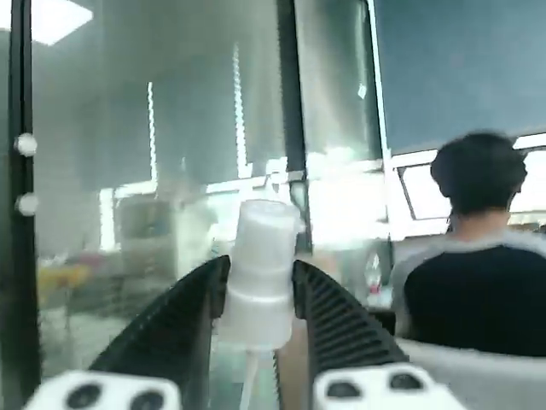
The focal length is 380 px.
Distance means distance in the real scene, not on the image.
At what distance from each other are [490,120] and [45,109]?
7.262 ft

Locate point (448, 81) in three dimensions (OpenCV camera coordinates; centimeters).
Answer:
(96.7, -71.4, 223.1)

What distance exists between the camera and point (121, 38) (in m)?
0.56

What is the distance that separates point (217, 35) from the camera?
29.29 inches

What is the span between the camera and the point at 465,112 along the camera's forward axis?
2.17 metres

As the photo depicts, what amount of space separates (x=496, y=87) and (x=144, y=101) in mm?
2144

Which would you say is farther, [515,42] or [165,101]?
[515,42]

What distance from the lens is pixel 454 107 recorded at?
7.203 feet

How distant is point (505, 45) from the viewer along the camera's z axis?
85.08 inches

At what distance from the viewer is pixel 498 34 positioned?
2183 mm

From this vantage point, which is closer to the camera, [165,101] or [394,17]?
[165,101]

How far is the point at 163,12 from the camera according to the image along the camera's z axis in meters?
0.63

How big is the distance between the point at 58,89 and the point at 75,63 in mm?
45

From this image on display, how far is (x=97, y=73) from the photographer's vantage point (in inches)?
20.89

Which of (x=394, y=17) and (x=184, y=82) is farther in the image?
(x=394, y=17)

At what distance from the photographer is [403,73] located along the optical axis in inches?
91.22

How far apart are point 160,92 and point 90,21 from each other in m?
0.14

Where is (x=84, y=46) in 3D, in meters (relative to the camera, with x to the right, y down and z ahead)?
(-0.262, -0.212, 0.516)

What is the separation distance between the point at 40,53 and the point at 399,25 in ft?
7.71

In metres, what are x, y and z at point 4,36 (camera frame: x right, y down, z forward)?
(-0.302, -0.185, 0.417)

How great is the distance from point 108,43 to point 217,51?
0.788 feet
